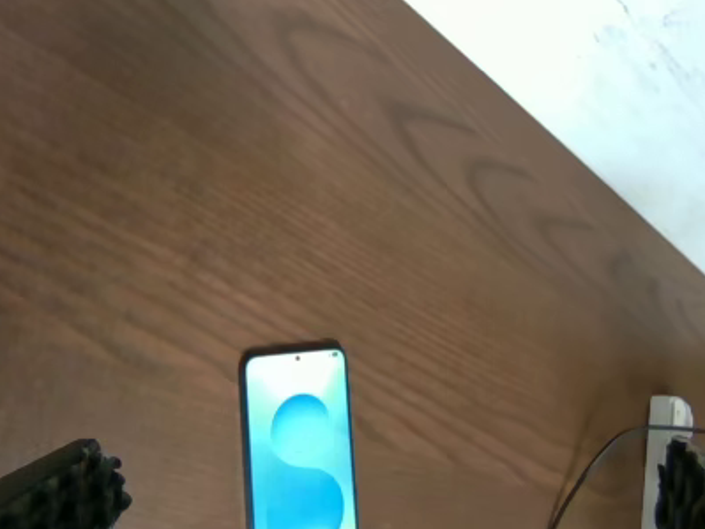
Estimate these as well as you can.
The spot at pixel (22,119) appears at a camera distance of 30.7 centimeters.
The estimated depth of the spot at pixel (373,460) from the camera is 40.3 centimeters.
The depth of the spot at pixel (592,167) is 62.5 centimeters.
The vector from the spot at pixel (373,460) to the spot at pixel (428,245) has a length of 17.2 centimeters.
